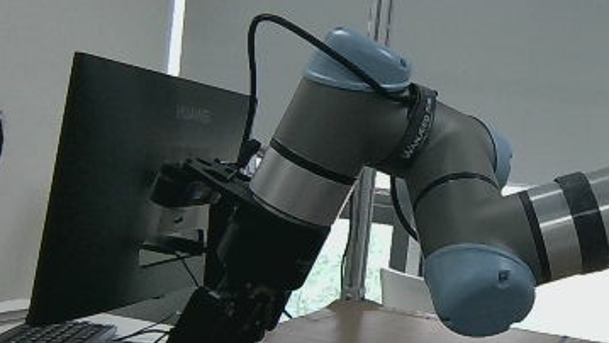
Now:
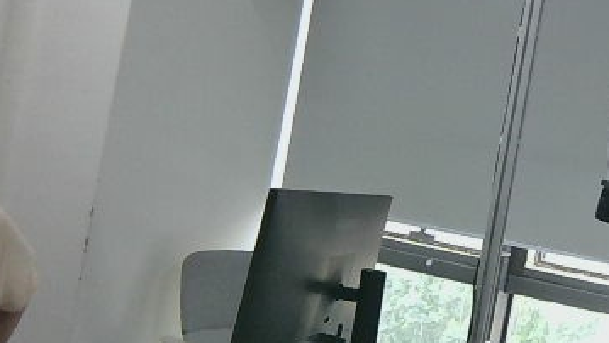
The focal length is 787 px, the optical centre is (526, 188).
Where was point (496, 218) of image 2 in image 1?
hidden
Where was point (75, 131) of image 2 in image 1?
out of view
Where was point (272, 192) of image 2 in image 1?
[76, 56]
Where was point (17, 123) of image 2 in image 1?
out of view
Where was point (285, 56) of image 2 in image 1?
out of view
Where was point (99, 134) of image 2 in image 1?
out of view
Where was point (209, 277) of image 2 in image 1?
hidden
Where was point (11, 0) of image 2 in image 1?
out of view
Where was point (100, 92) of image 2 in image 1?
out of view
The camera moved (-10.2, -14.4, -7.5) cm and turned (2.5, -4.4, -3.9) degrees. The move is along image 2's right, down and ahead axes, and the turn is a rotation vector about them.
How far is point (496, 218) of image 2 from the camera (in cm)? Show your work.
In image 1: hidden, so can't triangulate
Estimated depth ≈ 146.8 cm
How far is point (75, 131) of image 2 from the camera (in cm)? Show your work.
In image 1: out of view, so can't triangulate
Estimated depth ≈ 215.2 cm
